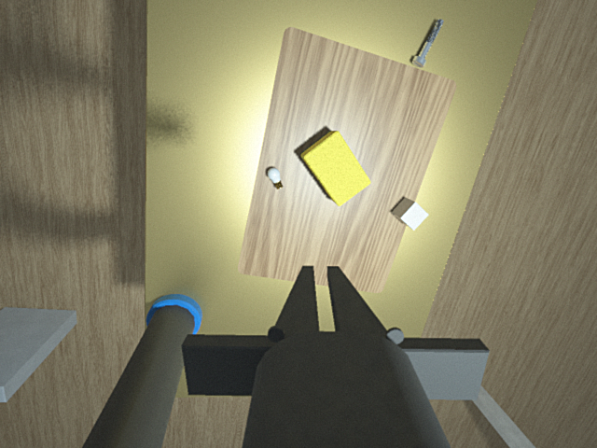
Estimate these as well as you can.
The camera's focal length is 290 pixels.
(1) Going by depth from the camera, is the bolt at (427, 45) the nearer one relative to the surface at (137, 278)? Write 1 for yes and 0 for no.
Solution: 1
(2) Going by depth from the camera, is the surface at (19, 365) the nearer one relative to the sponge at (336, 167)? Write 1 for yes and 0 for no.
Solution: 0
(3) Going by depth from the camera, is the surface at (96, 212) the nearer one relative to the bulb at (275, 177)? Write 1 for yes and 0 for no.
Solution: 0
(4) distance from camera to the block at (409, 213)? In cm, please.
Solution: Depth: 48.4 centimeters.
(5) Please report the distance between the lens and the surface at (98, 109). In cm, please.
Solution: That's 115.5 centimeters.
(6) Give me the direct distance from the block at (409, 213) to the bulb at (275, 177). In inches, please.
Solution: Just about 9.1 inches.
